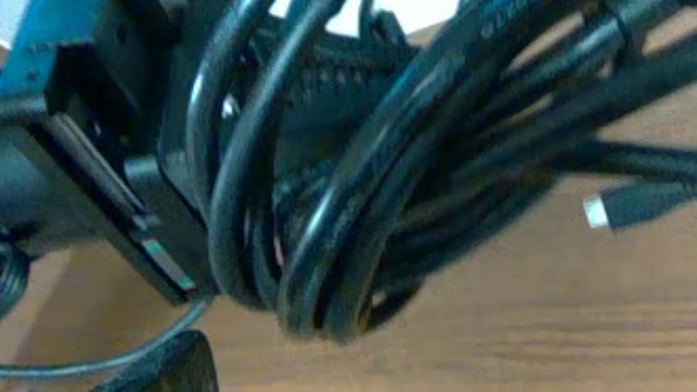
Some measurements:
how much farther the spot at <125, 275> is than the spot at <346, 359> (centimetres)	35.2
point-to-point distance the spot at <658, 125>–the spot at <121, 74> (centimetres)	43.9
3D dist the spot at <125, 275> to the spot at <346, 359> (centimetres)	45.2
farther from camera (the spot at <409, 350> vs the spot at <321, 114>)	spot at <409, 350>
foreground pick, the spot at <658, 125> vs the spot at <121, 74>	spot at <121, 74>
